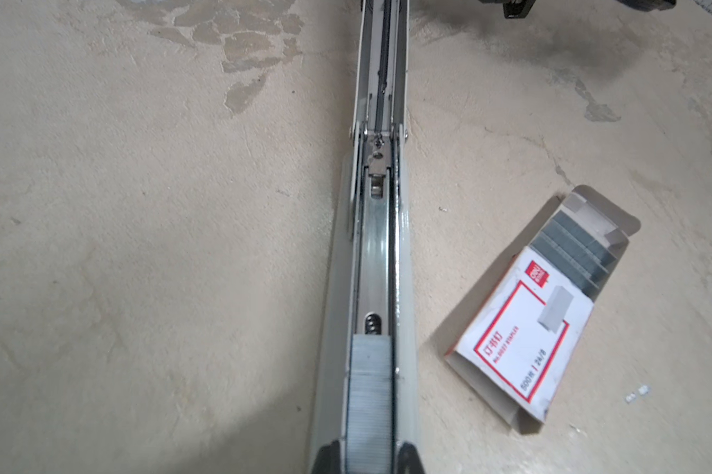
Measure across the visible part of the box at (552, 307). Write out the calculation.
Actual size ≈ 4.0 cm
Opposite edges: (505, 274), (583, 329)
Size in the image = √((583 - 505)² + (329 - 274)²) = 95 px
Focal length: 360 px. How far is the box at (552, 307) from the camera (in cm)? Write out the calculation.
Depth = focal length × actual size / size in the image = 360 × 4.0 / 95 = 15.2 cm
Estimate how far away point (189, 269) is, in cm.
14.0
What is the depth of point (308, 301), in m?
0.14
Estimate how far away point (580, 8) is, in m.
0.33
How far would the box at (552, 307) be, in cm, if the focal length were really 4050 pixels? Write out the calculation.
Depth = focal length × actual size / size in the image = 4050 × 4.0 / 95 = 170.5 cm
